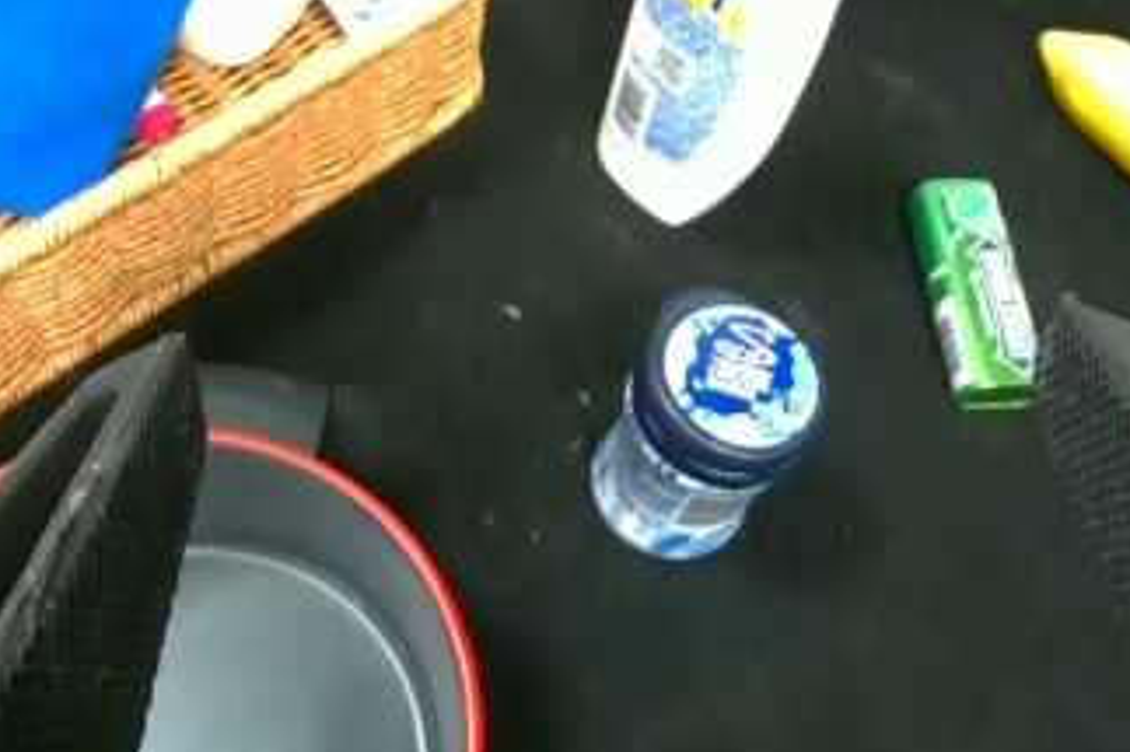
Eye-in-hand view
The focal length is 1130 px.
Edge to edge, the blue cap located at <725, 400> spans 4.5 cm.
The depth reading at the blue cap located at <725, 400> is 27.8 cm.
